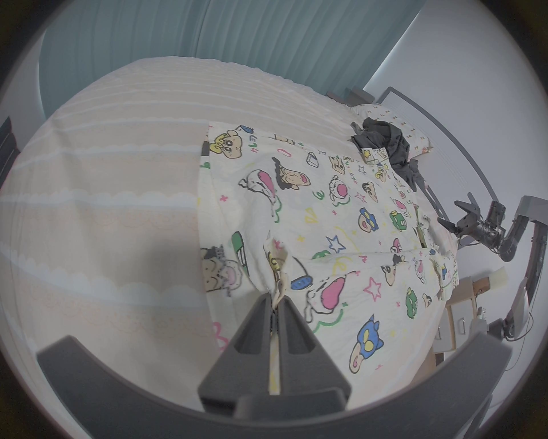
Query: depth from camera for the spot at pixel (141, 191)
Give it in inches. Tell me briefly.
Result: 4.2 inches, roughly.
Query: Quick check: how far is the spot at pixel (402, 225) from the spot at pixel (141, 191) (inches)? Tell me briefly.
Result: 16.0 inches or so.
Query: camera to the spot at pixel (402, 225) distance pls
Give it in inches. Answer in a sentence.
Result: I'd estimate 9.4 inches.
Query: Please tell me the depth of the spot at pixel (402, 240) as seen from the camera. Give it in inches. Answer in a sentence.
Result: It's 8.4 inches away.
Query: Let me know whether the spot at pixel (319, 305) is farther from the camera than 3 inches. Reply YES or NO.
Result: YES
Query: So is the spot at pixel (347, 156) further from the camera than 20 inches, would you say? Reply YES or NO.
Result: NO
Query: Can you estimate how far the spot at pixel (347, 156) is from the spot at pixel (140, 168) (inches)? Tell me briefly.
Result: Looks like 15.1 inches.
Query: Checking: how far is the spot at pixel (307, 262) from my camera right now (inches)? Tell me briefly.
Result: Approximately 4.3 inches.
